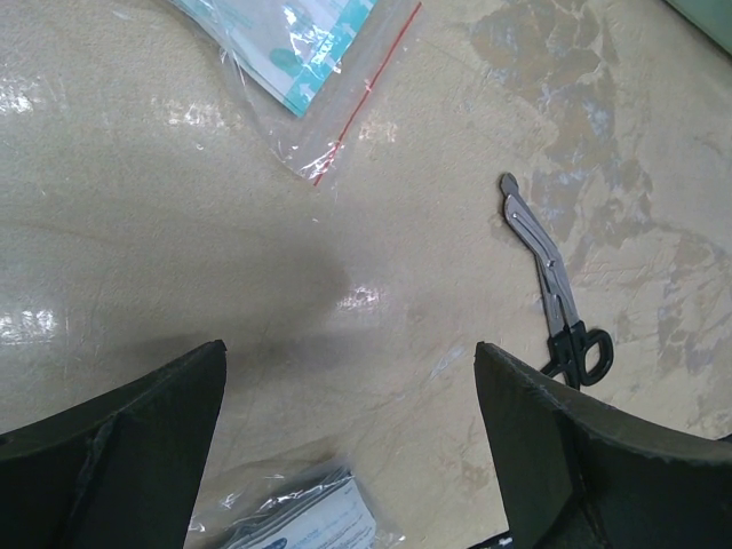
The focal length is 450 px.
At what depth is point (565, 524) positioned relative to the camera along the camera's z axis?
82mm

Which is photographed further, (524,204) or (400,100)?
(524,204)

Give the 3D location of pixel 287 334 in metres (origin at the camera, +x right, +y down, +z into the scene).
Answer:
(-0.034, 0.022, 0.177)

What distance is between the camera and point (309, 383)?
0.186m

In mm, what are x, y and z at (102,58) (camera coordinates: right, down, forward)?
(-82, -66, 133)

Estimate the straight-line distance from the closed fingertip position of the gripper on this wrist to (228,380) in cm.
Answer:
5.4

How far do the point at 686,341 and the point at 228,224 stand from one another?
326 millimetres

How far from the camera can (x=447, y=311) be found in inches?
8.35

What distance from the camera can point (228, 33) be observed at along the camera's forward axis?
0.462 feet

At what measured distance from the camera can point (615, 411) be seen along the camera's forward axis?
90 millimetres

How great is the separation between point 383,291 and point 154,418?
112mm

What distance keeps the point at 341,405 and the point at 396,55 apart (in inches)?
5.79

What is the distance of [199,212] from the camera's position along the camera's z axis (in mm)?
154

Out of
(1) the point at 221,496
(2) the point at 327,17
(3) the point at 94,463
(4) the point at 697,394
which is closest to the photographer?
(3) the point at 94,463

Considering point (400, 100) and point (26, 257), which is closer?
point (26, 257)

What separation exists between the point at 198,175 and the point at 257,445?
0.353 feet

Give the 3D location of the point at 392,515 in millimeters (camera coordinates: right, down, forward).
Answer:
(10, 118, 220)

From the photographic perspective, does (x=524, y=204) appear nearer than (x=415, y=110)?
No

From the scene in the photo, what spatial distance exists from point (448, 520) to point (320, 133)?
0.209 meters

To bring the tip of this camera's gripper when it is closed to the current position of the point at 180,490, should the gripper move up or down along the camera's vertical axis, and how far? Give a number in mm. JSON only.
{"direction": "down", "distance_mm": 29}

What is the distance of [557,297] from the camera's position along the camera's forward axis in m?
0.243

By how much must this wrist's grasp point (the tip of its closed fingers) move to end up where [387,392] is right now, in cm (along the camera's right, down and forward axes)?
(1.4, 2.8, 5.7)

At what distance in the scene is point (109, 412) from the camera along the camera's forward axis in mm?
88

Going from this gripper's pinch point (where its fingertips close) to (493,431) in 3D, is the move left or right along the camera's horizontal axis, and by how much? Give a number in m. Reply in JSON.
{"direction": "right", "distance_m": 0.043}

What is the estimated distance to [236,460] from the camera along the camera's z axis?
17.7 centimetres

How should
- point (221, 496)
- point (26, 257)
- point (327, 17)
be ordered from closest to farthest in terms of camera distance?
1. point (26, 257)
2. point (327, 17)
3. point (221, 496)

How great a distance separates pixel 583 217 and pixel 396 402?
5.64 inches
